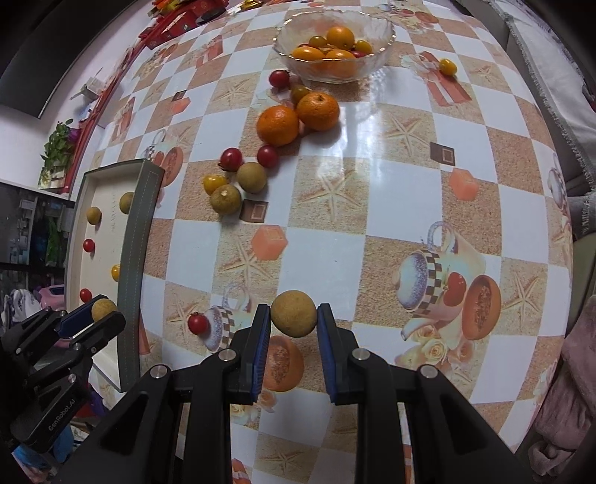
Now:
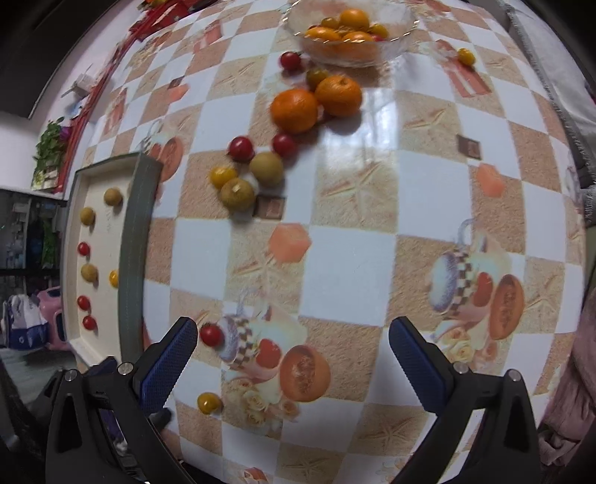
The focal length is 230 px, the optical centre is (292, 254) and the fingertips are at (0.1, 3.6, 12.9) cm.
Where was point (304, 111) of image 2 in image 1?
[284, 126]
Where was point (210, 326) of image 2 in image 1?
[197, 316]
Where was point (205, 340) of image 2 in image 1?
[192, 329]
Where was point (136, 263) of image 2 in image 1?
[136, 259]
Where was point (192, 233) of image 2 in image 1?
[187, 233]
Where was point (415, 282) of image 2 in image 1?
[384, 280]
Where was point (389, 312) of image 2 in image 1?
[358, 308]
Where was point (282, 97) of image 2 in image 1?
[266, 113]
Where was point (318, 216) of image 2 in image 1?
[295, 218]
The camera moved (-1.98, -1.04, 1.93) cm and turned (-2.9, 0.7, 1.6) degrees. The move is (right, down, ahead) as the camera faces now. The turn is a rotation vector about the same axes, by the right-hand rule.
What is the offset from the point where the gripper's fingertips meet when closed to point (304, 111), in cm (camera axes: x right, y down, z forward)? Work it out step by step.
Same point in image 1: (284, 126)
Lens distortion: too large to triangulate
Estimated depth ≈ 14.1 cm
Right of the camera ≈ 0.8 cm
Down from the camera ≈ -10.2 cm
Offset = (right, down, depth) - fingertips = (0.8, -10.2, 14.1) - (0.1, 3.6, 12.9) = (0.7, -13.8, 1.2) cm
Between the fingers? no
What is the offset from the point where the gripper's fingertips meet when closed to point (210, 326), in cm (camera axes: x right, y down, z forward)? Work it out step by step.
Same point in image 1: (197, 316)
Lens distortion: small
Corrected for the turn = (197, 316) rotated by (2.9, -0.7, -1.6) degrees = (197, 307)
Shift in y = 307 - 326 = -19 px
Pixels from centre = 307 - 254 = 53 px
Depth = (focal length * move down - pixels from centre * move ahead) / shift = (230 * (-1.04) - 53 * 1.93) / (-19) = (-239.2 - 102.29) / (-19) = -341.49 / (-19) = 18.0 cm
Right of the camera ≈ -7.0 cm
Down from the camera ≈ 6.1 cm
Offset = (right, down, depth) - fingertips = (-7.0, 6.1, 18.0) - (0.1, 3.6, 12.9) = (-7.1, 2.5, 5.1) cm
Between the fingers? no
